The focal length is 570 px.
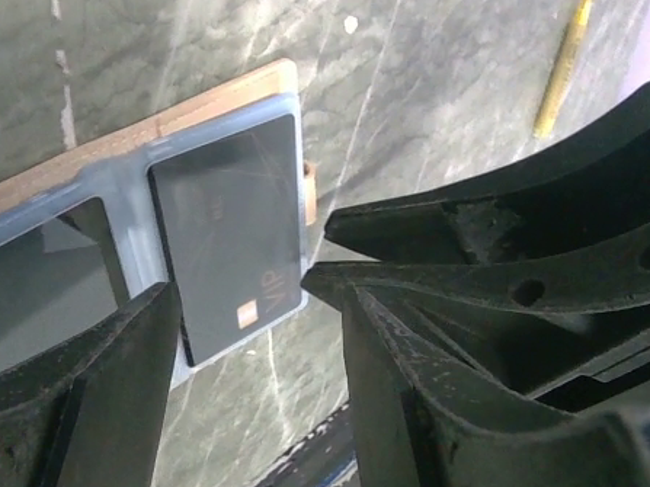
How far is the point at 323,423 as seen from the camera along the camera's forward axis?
0.340 metres

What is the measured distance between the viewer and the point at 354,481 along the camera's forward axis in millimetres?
404

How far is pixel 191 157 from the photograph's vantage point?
164 millimetres

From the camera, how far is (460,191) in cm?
20.0

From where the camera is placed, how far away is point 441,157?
1.062 feet

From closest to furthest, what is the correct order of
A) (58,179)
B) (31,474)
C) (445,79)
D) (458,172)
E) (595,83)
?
(31,474), (58,179), (445,79), (458,172), (595,83)

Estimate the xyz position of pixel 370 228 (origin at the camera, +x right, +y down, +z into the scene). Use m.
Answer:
(0.016, -0.006, 0.215)

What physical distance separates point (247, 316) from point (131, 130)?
0.088 m

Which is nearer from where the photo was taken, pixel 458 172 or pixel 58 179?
pixel 58 179

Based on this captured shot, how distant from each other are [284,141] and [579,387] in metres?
0.121

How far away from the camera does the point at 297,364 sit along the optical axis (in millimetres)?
287

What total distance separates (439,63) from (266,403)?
0.186 metres

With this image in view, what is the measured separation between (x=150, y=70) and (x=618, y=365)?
15.2 cm

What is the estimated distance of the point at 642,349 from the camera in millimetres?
154

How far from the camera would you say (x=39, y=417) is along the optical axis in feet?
0.211

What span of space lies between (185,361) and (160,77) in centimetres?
10.1

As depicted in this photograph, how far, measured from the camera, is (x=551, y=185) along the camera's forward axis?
0.597 ft

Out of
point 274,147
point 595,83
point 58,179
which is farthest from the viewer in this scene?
point 595,83

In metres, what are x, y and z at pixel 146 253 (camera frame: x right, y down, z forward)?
(-0.053, 0.003, 0.166)

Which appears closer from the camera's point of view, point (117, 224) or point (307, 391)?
point (117, 224)

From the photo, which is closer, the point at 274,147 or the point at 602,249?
the point at 602,249

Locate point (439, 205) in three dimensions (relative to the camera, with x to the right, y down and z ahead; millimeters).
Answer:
(39, -13, 200)

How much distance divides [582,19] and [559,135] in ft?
0.378
